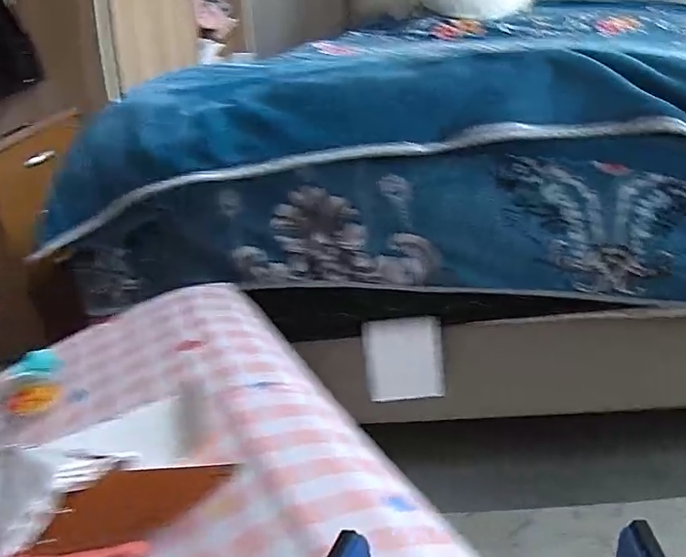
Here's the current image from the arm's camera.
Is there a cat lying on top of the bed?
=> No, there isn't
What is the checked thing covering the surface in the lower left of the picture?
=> A pink-and-white checked tablecloth
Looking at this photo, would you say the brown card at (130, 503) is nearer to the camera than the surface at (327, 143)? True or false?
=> true
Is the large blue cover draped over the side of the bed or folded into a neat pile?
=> Draped over the side
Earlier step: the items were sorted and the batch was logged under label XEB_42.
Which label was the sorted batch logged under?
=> XEB_42
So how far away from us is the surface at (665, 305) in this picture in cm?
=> 55.3
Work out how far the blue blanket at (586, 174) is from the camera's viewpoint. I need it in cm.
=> 51.1
